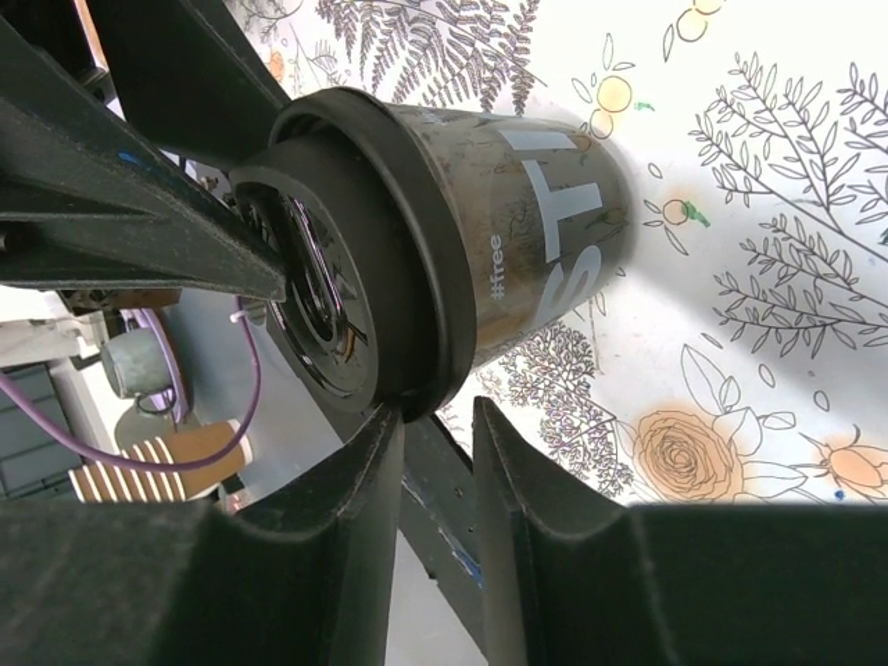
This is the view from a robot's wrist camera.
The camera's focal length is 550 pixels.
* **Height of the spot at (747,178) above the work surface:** 0.00 m
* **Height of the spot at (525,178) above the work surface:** 0.06 m
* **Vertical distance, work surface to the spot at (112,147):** 0.14 m
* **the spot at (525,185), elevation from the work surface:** 0.06 m
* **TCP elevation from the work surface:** 0.09 m
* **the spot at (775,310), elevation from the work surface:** 0.00 m
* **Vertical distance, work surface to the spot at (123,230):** 0.14 m
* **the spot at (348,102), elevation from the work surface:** 0.10 m
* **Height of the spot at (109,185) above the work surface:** 0.14 m
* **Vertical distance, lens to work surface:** 0.17 m
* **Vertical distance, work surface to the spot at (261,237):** 0.11 m
